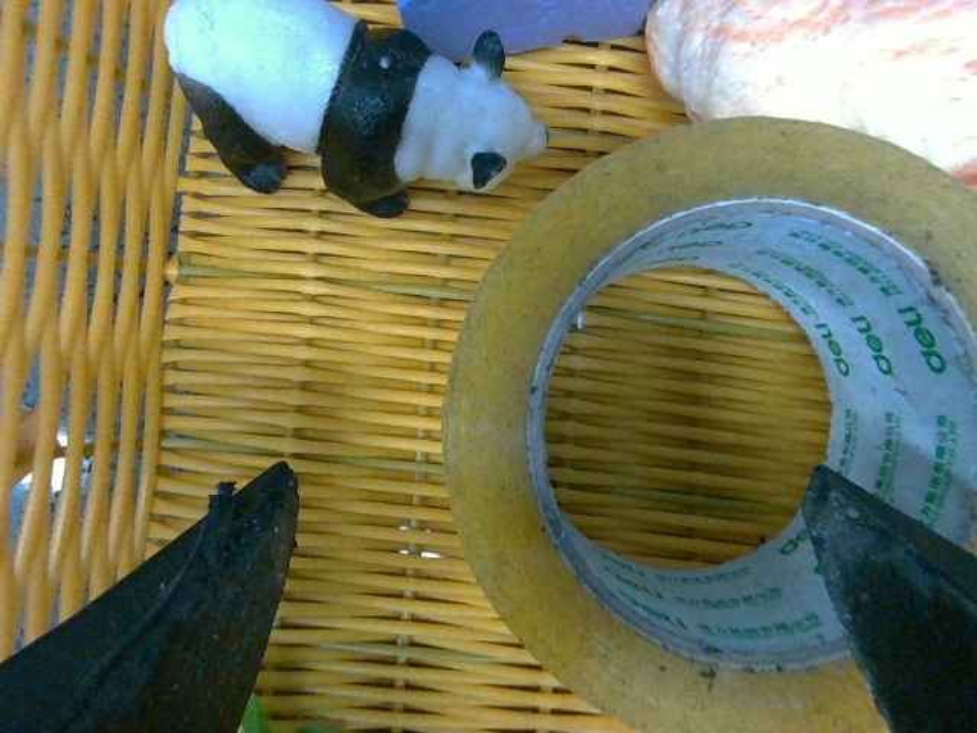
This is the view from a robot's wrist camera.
(1) Compared with the jaws, is the panda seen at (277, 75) on the left or the right?
Solution: Left.
(2) For a straight-on approach to the yellow basket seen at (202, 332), what lateral and vertical repositioning does the gripper need first in cm? Roughly is fine.
Solution: Left 8 centimetres, then up 0 centimetres.
(3) Gripper-frame vertical error to the panda in cm? Roughly is fine.
Solution: Up 6 centimetres.
